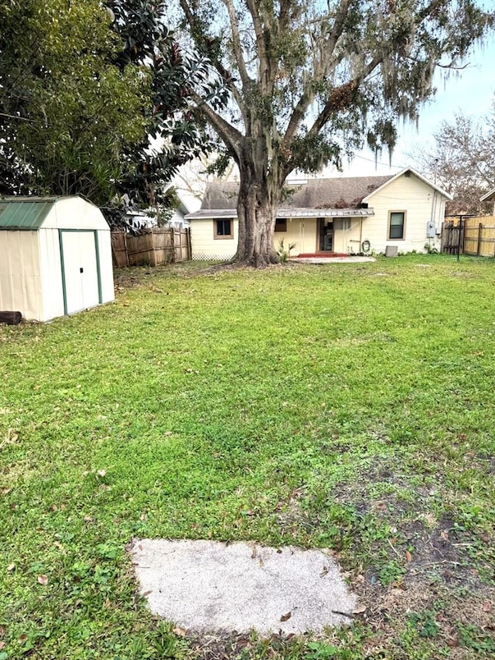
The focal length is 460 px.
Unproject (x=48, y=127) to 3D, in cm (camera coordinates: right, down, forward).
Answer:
(-315, -321, 724)

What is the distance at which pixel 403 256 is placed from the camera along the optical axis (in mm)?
19715

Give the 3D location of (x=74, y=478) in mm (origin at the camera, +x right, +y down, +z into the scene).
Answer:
(-1052, 899, 2772)

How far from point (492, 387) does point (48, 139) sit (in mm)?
7307

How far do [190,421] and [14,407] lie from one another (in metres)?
1.58

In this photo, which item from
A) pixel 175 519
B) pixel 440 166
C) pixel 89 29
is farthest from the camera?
pixel 440 166

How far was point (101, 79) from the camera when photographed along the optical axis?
7297 millimetres

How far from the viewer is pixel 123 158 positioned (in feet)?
32.5

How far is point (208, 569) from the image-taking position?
6.87 ft

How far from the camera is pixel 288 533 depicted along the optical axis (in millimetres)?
2307

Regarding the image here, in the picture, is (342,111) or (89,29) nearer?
(89,29)

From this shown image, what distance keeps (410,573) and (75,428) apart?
2.50 m

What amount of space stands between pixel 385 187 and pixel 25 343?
1856 centimetres

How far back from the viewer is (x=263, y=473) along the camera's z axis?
2.82m

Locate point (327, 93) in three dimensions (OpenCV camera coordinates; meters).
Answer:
(2.26, -6.71, 13.05)

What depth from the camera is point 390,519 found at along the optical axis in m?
2.39

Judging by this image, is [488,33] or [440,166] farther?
[440,166]

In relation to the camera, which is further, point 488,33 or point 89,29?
point 488,33

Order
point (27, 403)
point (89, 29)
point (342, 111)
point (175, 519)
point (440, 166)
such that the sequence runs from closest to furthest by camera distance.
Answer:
point (175, 519) < point (27, 403) < point (89, 29) < point (342, 111) < point (440, 166)

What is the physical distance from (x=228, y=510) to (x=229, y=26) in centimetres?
1439

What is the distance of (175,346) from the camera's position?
5743 mm

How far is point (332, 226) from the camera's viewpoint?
21553 mm

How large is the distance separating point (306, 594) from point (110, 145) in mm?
8036
